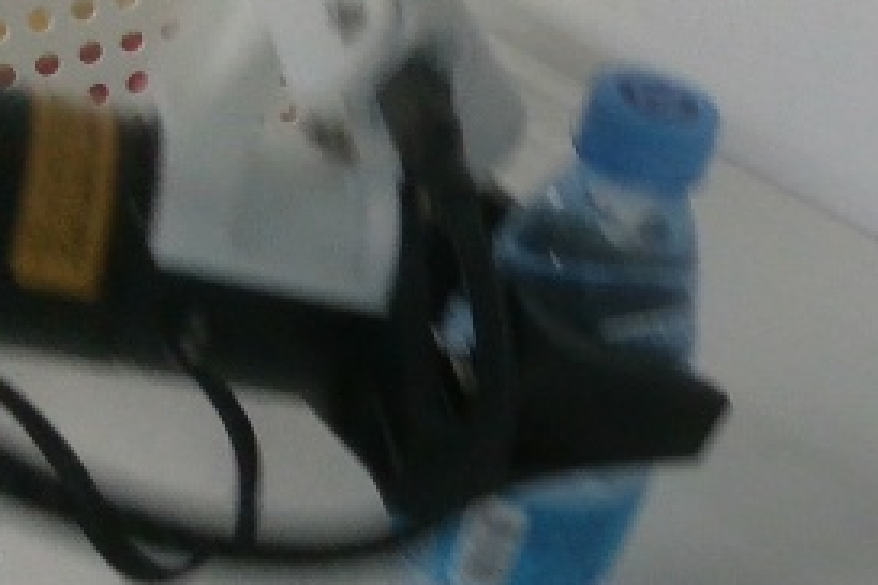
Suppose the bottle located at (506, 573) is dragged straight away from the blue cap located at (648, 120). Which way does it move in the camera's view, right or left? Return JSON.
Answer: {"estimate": "left"}
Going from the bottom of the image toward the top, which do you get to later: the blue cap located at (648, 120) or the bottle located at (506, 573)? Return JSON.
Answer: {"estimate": "the blue cap"}
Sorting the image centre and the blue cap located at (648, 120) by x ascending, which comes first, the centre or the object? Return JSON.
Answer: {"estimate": "the centre"}
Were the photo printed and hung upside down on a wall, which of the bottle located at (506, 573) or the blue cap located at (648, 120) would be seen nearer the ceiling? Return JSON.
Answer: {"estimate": "the bottle"}
